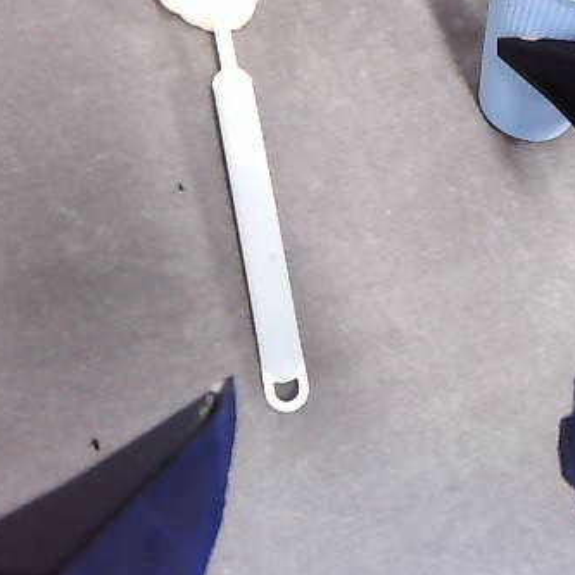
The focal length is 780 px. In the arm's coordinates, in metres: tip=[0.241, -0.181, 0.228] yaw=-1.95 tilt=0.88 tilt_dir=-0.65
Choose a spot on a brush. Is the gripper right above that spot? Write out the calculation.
Brush: pixel (239, 113)
Spot straight below the gripper: (241, 554)
Gap right in the image ≈ -0.021 m
Gap up in the image ≈ 0.198 m
Image right, in the arm's axes = (cos(yaw), sin(yaw)) = (cos(-1.95), sin(-1.95)) = (-0.370, -0.929)
Image up, in the arm's axes = (-sin(yaw), cos(yaw)) = (0.929, -0.370)
Move = gap right · image right + gap up · image up = -0.021 · (-0.370, -0.929) + 0.198 · (0.929, -0.370) = (0.192, -0.054) m
New position = tip + move = (0.241, -0.181) + (0.192, -0.054) = (0.433, -0.235) m
Length of the move = √(0.192² + (-0.054)²) = 0.199 m
Lined up (within 0.02 m)? 0.199 ≥ 0.02, so no
